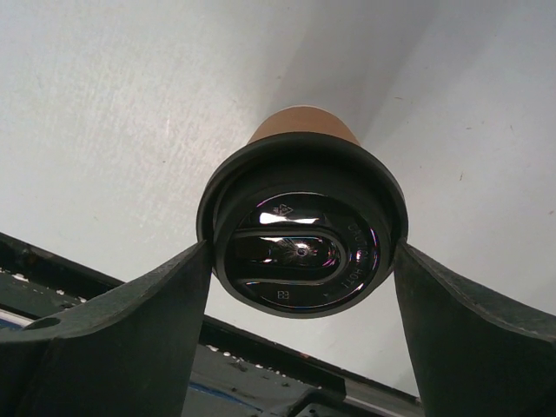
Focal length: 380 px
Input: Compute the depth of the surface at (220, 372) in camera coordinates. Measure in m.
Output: 0.358 m or so.
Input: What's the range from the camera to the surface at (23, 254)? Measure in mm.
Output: I'd say 303 mm.
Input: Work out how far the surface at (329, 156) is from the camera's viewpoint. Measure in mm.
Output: The surface at (329, 156) sits about 135 mm away.
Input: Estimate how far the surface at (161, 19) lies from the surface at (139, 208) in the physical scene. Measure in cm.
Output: 12.5 cm or so.
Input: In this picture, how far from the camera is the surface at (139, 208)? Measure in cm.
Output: The camera is 26.8 cm from the surface at (139, 208).
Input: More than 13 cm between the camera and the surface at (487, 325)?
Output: No.
